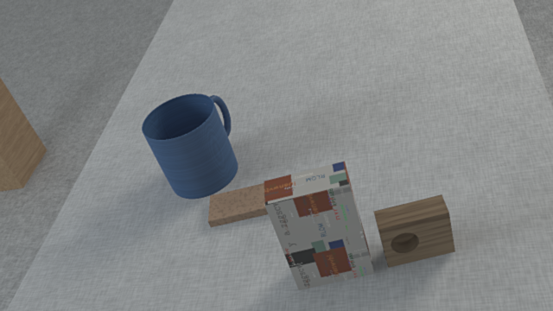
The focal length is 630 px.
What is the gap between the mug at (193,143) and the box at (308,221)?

18 centimetres.

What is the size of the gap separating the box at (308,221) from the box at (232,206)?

9 centimetres.

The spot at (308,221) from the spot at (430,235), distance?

12 centimetres.

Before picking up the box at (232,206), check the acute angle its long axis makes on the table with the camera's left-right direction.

2 deg.

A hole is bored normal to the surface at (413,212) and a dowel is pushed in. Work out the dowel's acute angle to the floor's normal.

0 deg.

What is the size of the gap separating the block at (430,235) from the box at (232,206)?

13 centimetres.

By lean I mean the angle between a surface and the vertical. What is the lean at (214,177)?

1 deg.

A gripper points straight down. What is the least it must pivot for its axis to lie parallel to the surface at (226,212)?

89 deg.

